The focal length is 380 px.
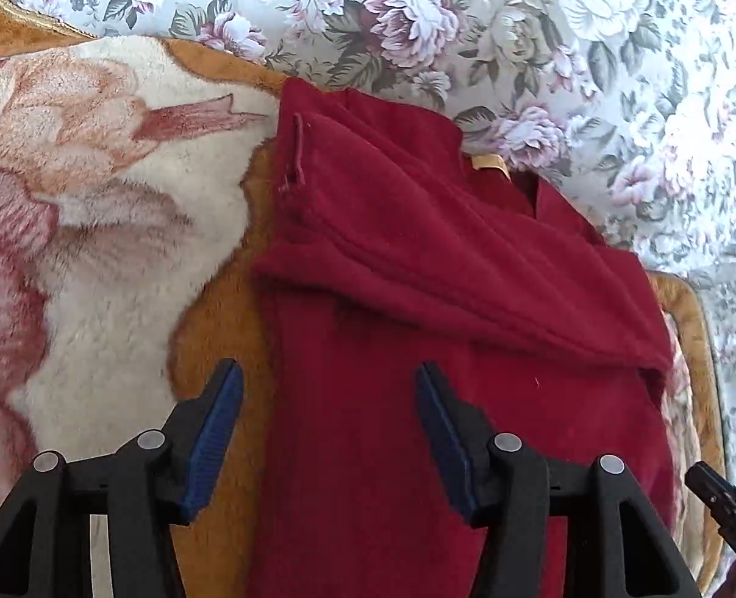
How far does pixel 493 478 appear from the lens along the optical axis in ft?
0.242

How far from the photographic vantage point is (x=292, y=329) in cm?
15.1

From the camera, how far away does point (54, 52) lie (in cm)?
15.3

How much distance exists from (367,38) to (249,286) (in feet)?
0.736

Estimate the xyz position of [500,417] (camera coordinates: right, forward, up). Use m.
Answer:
(0.071, 0.184, -0.062)

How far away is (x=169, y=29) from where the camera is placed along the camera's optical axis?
0.742 ft

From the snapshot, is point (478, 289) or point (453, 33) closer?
point (478, 289)

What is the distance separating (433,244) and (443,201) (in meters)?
0.045

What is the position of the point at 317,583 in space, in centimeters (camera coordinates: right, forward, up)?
(-1.5, 11.1, -10.7)

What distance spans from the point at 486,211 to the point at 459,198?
0.043 m

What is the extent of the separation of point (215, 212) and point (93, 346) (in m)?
0.091

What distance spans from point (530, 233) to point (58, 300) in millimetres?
297

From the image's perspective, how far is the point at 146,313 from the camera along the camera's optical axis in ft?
0.456

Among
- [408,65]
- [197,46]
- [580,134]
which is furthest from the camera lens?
[580,134]

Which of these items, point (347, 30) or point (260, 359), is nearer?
point (260, 359)

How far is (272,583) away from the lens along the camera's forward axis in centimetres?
10.6

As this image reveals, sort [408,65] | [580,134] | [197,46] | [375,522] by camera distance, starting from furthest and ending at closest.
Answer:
[580,134], [408,65], [197,46], [375,522]

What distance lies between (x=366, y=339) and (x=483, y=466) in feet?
0.312

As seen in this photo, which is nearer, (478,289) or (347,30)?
(478,289)

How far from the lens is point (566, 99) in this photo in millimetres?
283

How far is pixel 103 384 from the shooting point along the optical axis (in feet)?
0.385

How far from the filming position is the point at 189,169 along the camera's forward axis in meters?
0.181

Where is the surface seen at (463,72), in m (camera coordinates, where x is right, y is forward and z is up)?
(0.086, 0.268, 0.188)
